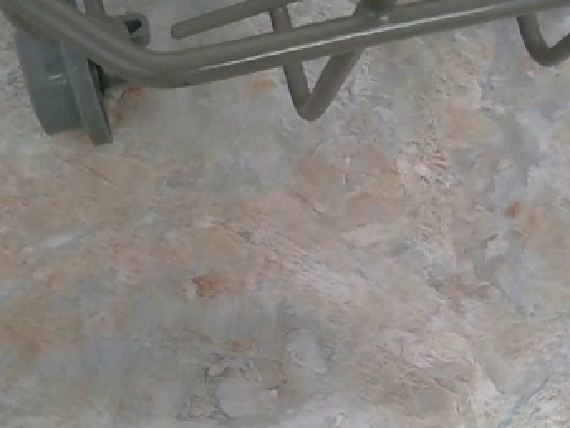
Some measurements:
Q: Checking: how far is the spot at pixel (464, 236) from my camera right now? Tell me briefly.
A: Approximately 0.191 meters.
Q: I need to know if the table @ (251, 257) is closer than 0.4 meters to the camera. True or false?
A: True.
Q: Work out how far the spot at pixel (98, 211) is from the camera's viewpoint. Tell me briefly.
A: Maybe 0.178 meters.
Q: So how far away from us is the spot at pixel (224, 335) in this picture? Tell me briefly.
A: Looks like 0.178 meters.
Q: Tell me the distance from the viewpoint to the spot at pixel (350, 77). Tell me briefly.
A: About 0.194 meters.
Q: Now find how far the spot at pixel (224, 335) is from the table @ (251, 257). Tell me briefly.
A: Roughly 0.023 meters.
